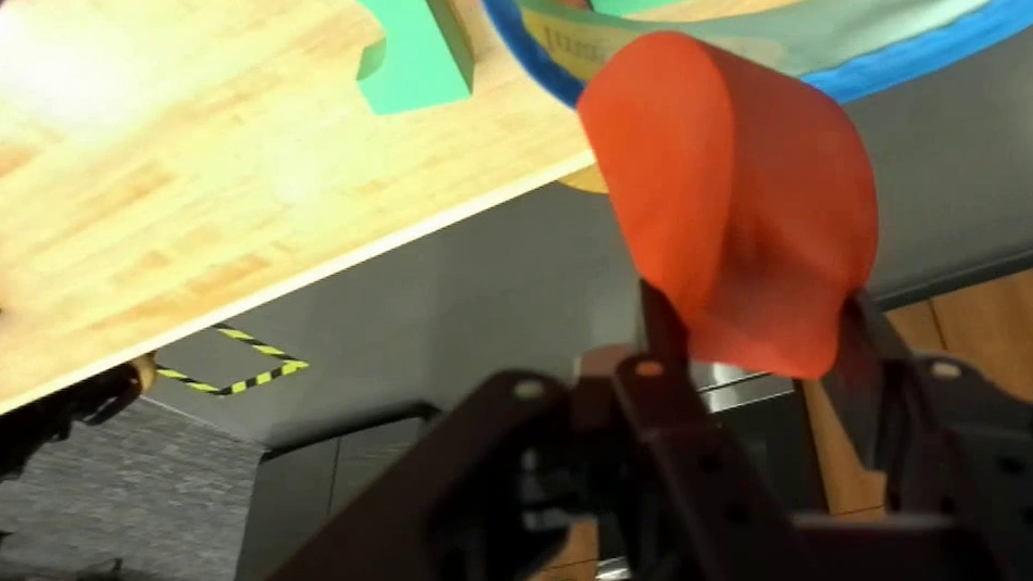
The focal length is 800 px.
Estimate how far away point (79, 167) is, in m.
0.66
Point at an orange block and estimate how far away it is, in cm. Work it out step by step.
Pixel: (727, 146)
Edge pixels: (687, 36), (811, 377)
Size in the image = √((811 − 687)² + (377 − 36)²) = 363 px
Physical size ≈ 7.7 cm
Distance from the camera = focal length × physical size / size in the image = 800 × 7.7 / 363 = 17.0 cm
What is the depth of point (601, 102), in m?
0.18
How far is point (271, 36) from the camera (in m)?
0.56
